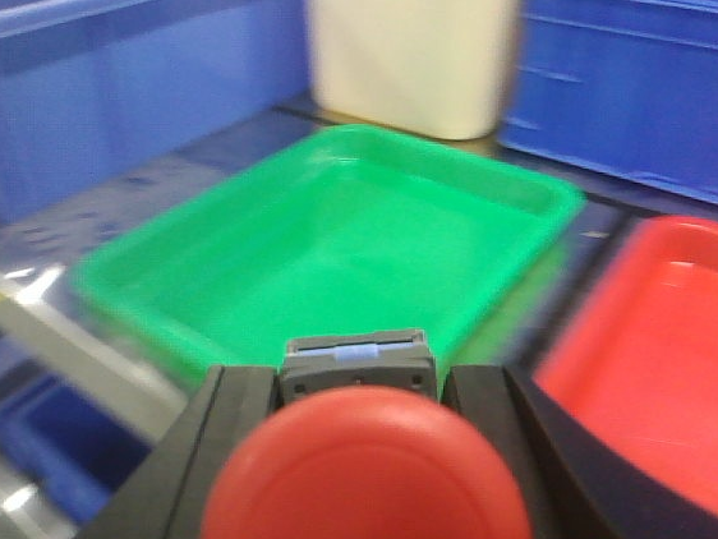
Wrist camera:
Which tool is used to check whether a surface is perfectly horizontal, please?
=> A spirit level
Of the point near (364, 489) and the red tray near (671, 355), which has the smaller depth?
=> The point near (364, 489) is closest.
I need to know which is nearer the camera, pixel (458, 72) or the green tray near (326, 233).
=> The green tray near (326, 233) is nearer.
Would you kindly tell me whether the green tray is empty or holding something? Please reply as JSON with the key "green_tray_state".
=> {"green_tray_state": "empty"}
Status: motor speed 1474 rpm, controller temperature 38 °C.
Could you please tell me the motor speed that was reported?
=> 1474 rpm
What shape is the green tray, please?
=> Rectangular with rounded corners
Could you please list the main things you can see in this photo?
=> There is a green tray, a red tray, some blue bins, a cream-coloured container, and a dark gripper with a rounded red object at the bottom.
